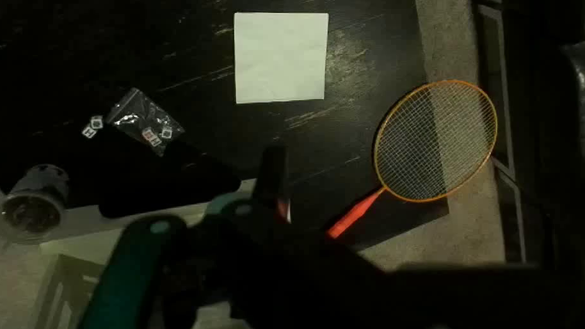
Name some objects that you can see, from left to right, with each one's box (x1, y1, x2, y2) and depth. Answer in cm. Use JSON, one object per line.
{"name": "clear plastic bag", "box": [107, 88, 184, 156], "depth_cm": 82.6}
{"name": "white paper napkin", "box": [234, 13, 328, 104], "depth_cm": 85.8}
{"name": "orange badminton racket", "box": [328, 80, 497, 238], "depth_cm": 106.2}

